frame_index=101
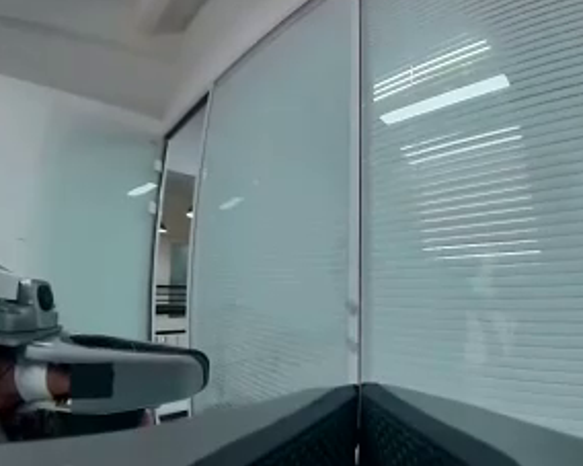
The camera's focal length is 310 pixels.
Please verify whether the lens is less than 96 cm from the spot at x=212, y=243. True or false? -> False
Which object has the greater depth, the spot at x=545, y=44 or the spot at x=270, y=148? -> The spot at x=270, y=148
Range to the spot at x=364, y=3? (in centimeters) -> About 94.5 cm
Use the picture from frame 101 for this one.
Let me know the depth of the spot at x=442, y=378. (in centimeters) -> About 57.9 cm
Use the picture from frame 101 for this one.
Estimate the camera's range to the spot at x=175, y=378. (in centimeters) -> About 16.3 cm
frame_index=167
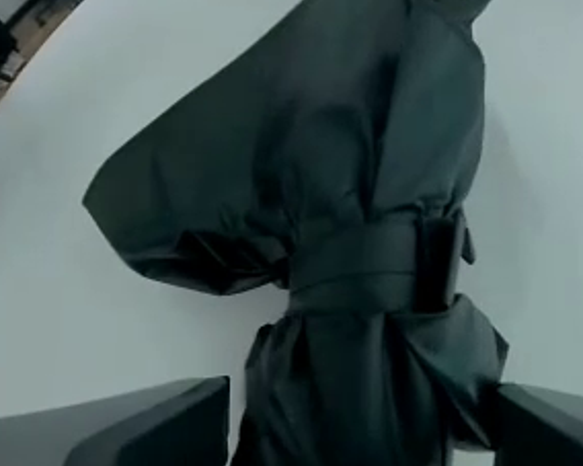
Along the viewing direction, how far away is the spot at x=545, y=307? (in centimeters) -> About 13.2 cm
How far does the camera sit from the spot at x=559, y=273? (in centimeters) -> About 13.5 cm
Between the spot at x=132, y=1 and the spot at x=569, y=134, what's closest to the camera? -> The spot at x=569, y=134
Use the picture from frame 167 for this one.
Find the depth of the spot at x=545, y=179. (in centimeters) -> About 15.5 cm
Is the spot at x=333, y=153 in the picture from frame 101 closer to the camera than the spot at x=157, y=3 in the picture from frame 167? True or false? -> False
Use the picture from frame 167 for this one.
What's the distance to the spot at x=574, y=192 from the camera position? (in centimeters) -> About 14.8 cm
